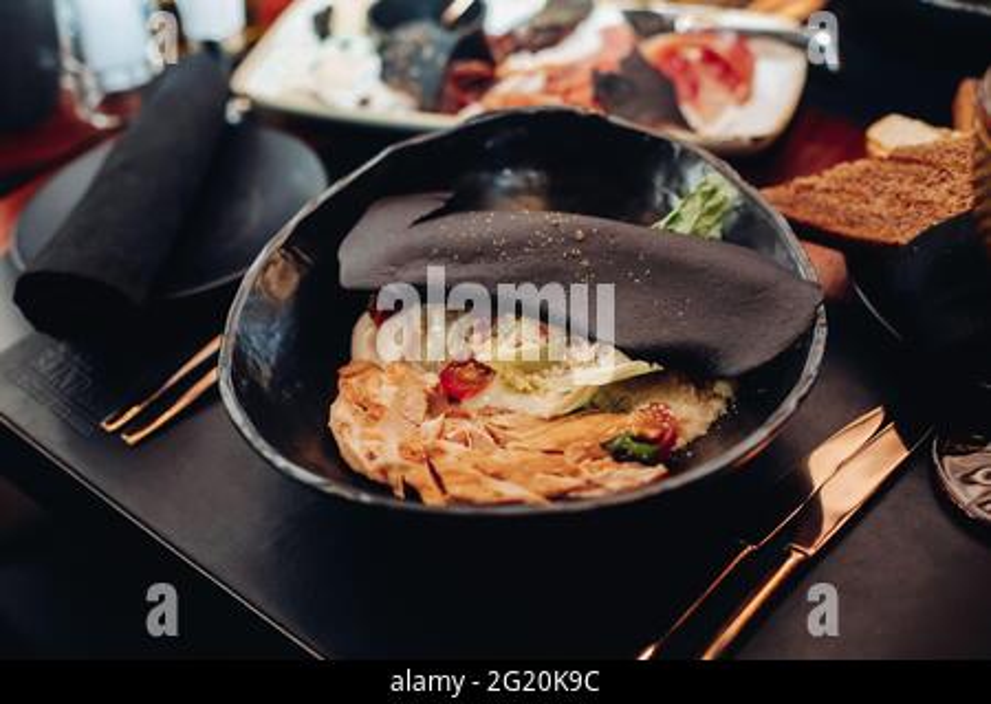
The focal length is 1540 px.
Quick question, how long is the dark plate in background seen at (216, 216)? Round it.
roughly 15 cm
